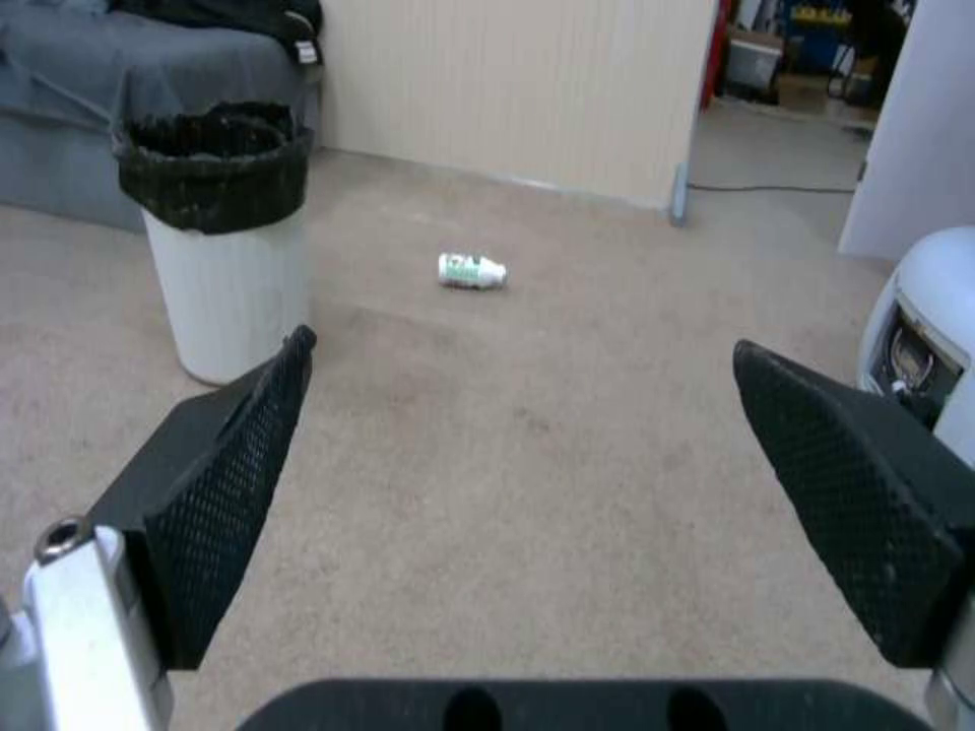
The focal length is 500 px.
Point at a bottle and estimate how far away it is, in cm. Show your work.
Pixel: (462, 270)
Opposite edges: (439, 269), (507, 273)
Span in the image = √((507 − 439)² + (273 − 269)²) = 68 px
Actual span ≈ 13.7 cm
Distance = focal length × actual span ÷ span in the image = 500 × 13.7 ÷ 68 = 100.7 cm
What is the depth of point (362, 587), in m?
0.50
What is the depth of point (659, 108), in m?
1.46
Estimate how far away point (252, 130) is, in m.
0.77
